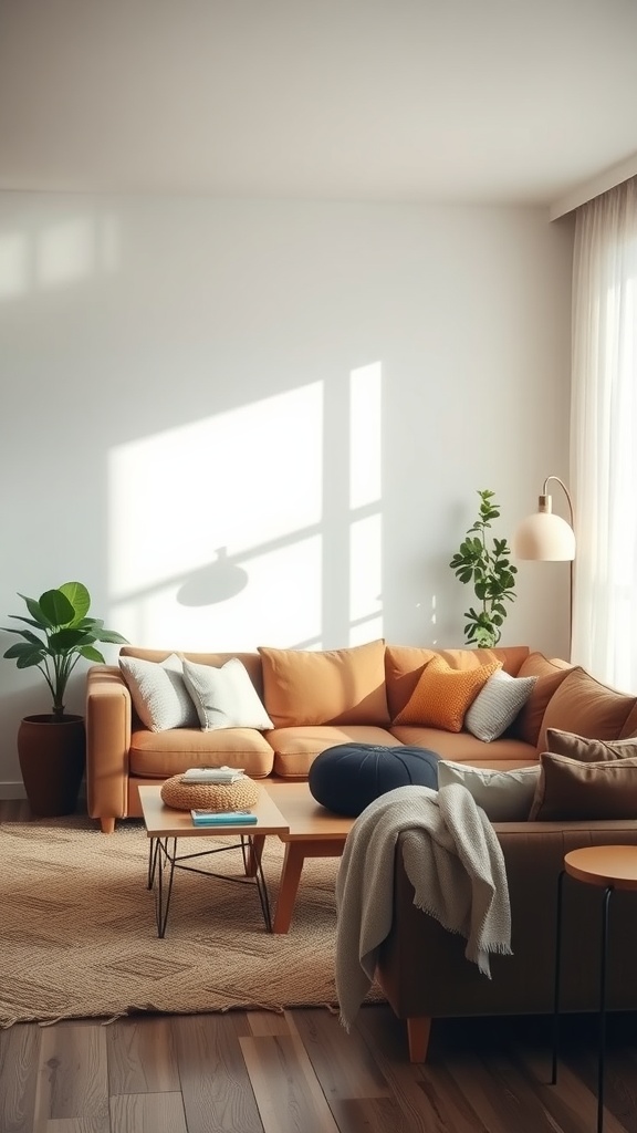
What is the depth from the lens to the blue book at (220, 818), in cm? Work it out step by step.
Opposite edges: (191, 818), (257, 819)
Actual span parallel to the image plane ≈ 22.7 cm
Apparent span = √((257 − 191)² + (819 − 818)²) = 66 px
Focal length ≈ 1190 px
Depth = focal length × actual span / apparent span = 1190 × 22.7 / 66 = 409.3 cm
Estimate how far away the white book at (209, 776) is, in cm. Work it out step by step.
Opposite edges: (179, 778), (246, 776)
Actual span parallel to the image plane ≈ 24.7 cm
Apparent span = √((246 − 179)² + (778 − 776)²) = 67 px
Depth = focal length × actual span / apparent span = 1190 × 24.7 / 67 = 438.7 cm
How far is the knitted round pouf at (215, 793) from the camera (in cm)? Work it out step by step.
Opposite edges: (160, 793), (260, 793)
Actual span parallel to the image plane ≈ 35.7 cm
Apparent span = 260 − 160 = 100 px
Depth = focal length × actual span / apparent span = 1190 × 35.7 / 100 = 424.8 cm
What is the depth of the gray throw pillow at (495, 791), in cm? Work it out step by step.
Opposite edges: (437, 780), (538, 786)
Actual span parallel to the image plane ≈ 28.4 cm
Apparent span = √((538 − 437)² + (786 − 780)²) = 101 px
Depth = focal length × actual span / apparent span = 1190 × 28.4 / 101 = 334.6 cm
